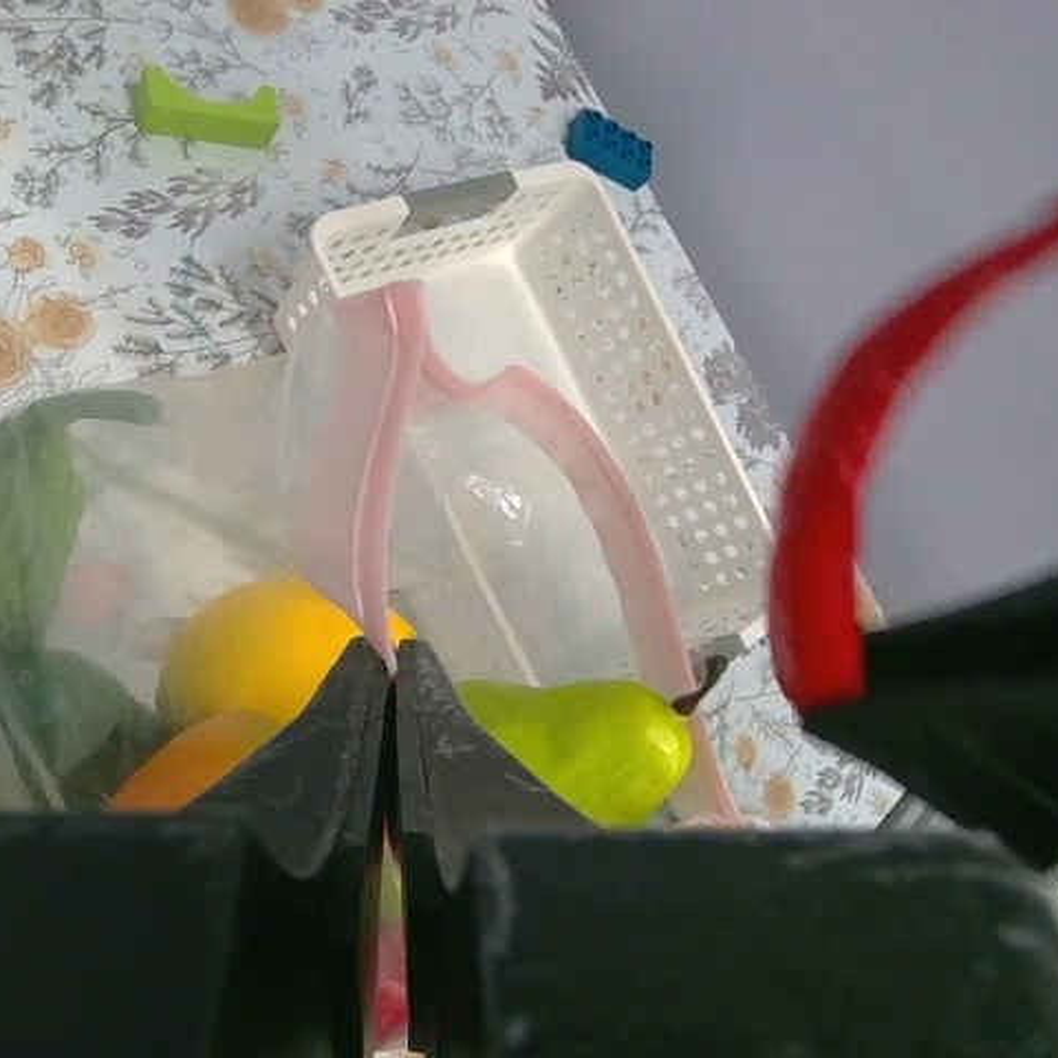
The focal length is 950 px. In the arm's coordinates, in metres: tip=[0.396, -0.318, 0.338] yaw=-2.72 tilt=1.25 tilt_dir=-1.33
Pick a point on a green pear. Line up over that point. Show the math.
Green pear: pixel (596, 732)
Spot straight below the gripper: (43, 790)
Gap right in the picture ≈ 0.076 m
Gap up in the picture ≈ -0.002 m
Picture right, in the arm's axes = (cos(yaw), sin(yaw)) = (cos(-2.72), sin(-2.72)) = (-0.912, -0.409)
Picture up, in the arm's axes = (-sin(yaw), cos(yaw)) = (0.409, -0.912)
Move = gap right × picture right + gap up × picture up = 0.076 × (-0.912, -0.409) + (-0.002) × (0.409, -0.912) = (-0.070, -0.029) m
New position = tip + move = (0.396, -0.318) + (-0.070, -0.029) = (0.326, -0.347) m
Distance to move = √((-0.070)² + (-0.029)²) = 0.076 m
Already lined up (within 0.02 m)? 0.076 ≥ 0.02, so no
